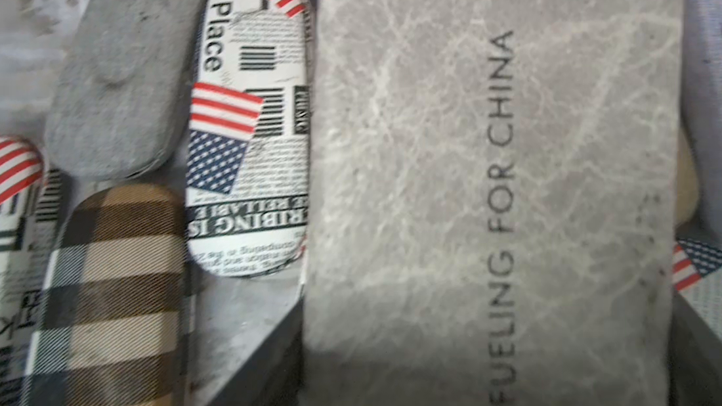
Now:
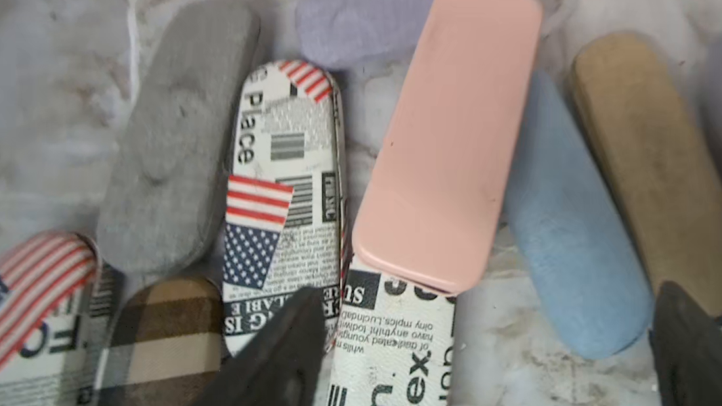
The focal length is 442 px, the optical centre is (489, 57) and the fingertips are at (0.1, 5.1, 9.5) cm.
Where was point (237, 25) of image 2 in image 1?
out of view
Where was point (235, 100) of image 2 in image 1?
[201, 9]
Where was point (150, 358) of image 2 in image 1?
[107, 257]
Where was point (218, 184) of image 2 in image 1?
[182, 93]
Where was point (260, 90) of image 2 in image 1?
[229, 1]
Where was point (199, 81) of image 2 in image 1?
out of view
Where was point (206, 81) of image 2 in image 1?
out of view
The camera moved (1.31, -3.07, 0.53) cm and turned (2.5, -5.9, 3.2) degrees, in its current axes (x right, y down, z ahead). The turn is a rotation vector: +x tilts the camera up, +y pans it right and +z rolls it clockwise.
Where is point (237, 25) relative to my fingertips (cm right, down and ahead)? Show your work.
Match in image 1: out of view, so can't triangulate
Depth by eye ≈ 29.0 cm
Right of the camera ≈ -16.5 cm
Down from the camera ≈ -1.9 cm
Offset = (right, down, depth) − fingertips = (-16.5, -1.9, 29.0) − (0.1, 5.1, 9.5) = (-16.6, -7.0, 19.5) cm
If I closed now, would that point be between the fingertips? no
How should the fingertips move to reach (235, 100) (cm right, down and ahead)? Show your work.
Match in image 1: (201, 9)
Lens distortion: small, but non-square pixels can throw off triangulation
Depth by eye ≈ 27.6 cm
Right of the camera ≈ -15.9 cm
Down from the camera ≈ 2.5 cm
Offset = (right, down, depth) − fingertips = (-15.9, 2.5, 27.6) − (0.1, 5.1, 9.5) = (-16.0, -2.6, 18.1) cm
If I closed now, would that point be between the fingertips? no
